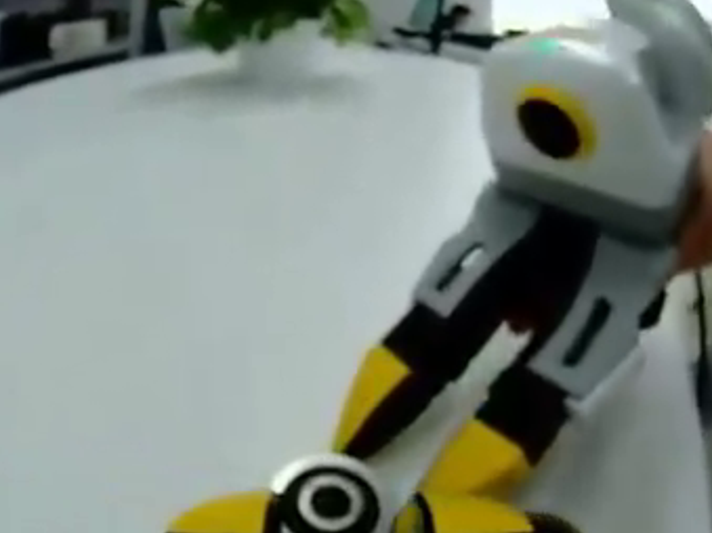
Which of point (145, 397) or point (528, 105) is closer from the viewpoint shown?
point (528, 105)

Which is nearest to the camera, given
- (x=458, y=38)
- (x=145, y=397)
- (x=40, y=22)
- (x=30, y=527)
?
(x=30, y=527)

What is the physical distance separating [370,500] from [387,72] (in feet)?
3.444

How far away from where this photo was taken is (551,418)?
0.398ft

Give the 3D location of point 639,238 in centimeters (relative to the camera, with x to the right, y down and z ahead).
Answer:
(9.8, -1.1, 13.3)

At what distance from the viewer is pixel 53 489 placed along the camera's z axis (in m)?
0.123

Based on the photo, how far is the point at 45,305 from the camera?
206 millimetres

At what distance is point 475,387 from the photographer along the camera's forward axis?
0.659 feet

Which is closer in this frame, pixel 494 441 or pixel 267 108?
pixel 494 441

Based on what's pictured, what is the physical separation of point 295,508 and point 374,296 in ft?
0.476

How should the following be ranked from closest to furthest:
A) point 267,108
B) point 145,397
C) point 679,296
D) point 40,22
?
point 145,397 < point 679,296 < point 267,108 < point 40,22

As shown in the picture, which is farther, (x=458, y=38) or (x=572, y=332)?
(x=458, y=38)

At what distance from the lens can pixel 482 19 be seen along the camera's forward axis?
419.7 cm

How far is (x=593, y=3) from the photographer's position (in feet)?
12.063

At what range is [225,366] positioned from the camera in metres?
0.193

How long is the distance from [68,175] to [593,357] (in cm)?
42.7

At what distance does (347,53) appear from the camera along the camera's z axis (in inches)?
49.96

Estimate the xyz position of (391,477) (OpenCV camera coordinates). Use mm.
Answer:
(14, 79, 156)

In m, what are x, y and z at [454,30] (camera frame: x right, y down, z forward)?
(0.878, -2.084, 3.498)

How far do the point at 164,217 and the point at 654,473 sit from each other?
0.339 m

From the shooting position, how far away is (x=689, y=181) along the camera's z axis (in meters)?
0.124

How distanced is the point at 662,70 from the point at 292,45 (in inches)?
26.75

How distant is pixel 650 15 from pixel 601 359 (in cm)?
10.7
